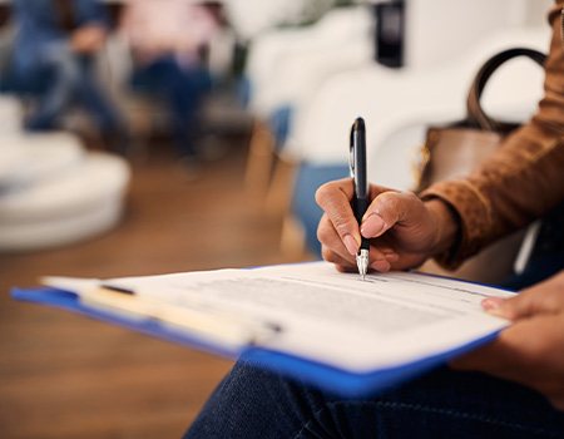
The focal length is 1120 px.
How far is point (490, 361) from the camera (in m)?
0.790
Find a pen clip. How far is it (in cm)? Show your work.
Pixel: (351, 153)
Endpoints: (351, 177), (352, 126)
Span in pixels = √((352 - 351)² + (177 - 126)²) = 51 px
Real span ≈ 4.5 cm
Distance = focal length × real span / span in pixels = 1120 × 4.5 / 51 = 98.8 cm
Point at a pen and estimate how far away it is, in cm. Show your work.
Pixel: (360, 187)
Endpoints: (356, 118), (364, 279)
Span in pixels = √((364 - 356)² + (279 - 118)²) = 161 px
Real span ≈ 13.7 cm
Distance = focal length × real span / span in pixels = 1120 × 13.7 / 161 = 95.3 cm
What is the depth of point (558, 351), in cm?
76.4
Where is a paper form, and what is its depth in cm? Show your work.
Pixel: (337, 311)
Endpoints: (104, 281), (503, 326)
Span in pixels = √((503 - 104)² + (326 - 281)²) = 402 px
Real span ≈ 28.0 cm
Distance = focal length × real span / span in pixels = 1120 × 28.0 / 402 = 78.0 cm
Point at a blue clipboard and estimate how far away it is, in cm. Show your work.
Pixel: (260, 355)
Endpoints: (11, 295), (489, 340)
Span in pixels = √((489 - 11)² + (340 - 295)²) = 480 px
Real span ≈ 29.8 cm
Distance = focal length × real span / span in pixels = 1120 × 29.8 / 480 = 69.5 cm
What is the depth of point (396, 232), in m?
0.962
